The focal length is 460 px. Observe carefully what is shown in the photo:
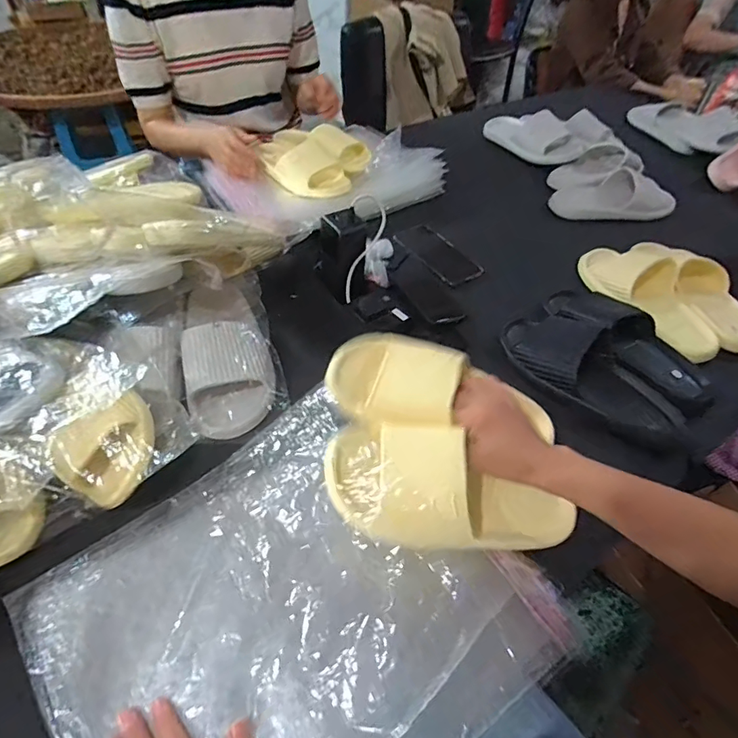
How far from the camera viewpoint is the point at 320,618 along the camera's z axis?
16.22 inches

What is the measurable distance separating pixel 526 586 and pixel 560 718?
9.76 inches

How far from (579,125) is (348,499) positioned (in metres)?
1.188

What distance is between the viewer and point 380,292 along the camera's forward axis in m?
0.700

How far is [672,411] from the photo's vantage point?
0.596 meters

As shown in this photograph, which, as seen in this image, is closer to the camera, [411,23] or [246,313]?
[246,313]

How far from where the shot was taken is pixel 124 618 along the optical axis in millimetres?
407

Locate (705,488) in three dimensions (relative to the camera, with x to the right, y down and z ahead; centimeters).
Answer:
(75.6, 26.8, 103.7)

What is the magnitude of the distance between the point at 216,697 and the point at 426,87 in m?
1.761

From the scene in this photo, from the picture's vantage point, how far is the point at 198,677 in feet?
1.269

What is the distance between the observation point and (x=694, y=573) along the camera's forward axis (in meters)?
0.383

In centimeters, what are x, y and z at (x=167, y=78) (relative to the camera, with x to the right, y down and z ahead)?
(-46.0, -66.5, 105.7)

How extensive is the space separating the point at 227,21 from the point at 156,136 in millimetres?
306

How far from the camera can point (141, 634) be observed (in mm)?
401

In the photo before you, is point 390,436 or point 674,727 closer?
point 390,436

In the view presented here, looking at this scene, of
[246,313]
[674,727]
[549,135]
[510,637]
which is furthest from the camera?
[549,135]

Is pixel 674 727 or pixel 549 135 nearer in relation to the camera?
pixel 674 727

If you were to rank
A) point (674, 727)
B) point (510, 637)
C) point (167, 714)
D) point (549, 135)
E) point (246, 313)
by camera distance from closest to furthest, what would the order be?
point (167, 714) → point (510, 637) → point (246, 313) → point (674, 727) → point (549, 135)

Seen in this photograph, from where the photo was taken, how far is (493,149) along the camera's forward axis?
1.158 meters

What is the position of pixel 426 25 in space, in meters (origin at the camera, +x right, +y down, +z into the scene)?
(0.187, -1.122, 1.510)

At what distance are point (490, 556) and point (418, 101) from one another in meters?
1.592

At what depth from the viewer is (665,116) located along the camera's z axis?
49.80 inches

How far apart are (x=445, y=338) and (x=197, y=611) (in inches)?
17.76
